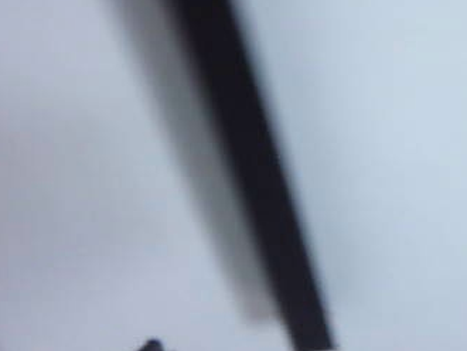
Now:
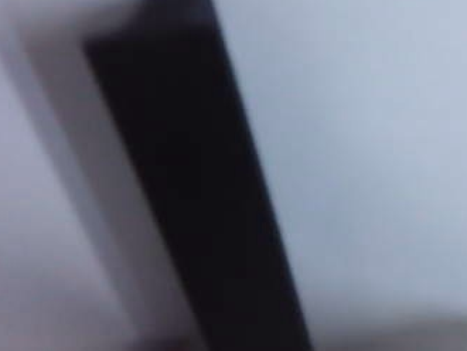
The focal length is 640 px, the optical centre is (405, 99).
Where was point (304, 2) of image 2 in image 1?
out of view
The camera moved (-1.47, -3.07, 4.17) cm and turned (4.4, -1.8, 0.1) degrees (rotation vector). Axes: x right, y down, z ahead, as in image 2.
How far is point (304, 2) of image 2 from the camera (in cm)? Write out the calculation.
Match in image 1: out of view, so can't triangulate
Estimated depth ≈ 8.8 cm
